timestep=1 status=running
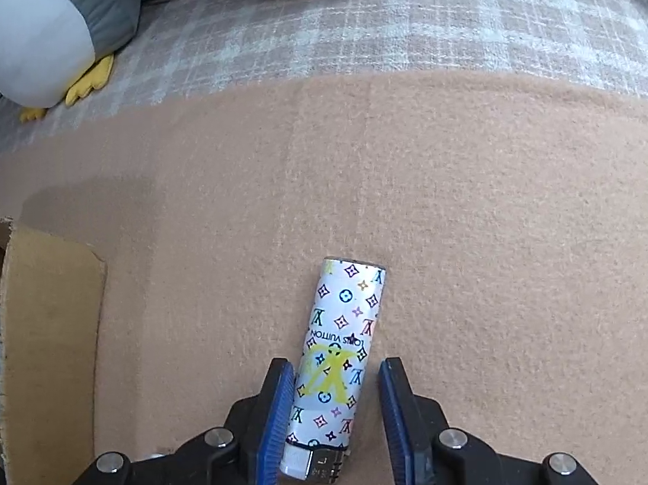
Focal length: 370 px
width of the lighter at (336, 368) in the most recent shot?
~0.022 metres

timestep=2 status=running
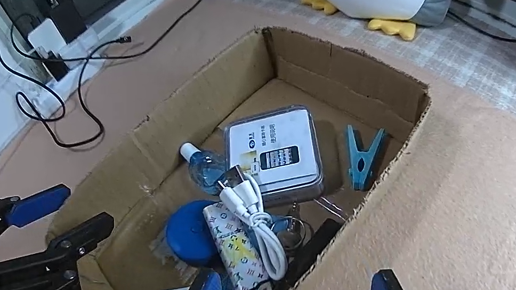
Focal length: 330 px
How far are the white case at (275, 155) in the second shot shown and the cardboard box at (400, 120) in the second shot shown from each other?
~0.102 metres

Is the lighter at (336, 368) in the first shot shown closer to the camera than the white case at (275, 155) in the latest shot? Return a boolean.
true

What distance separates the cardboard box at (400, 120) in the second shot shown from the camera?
~0.245 metres

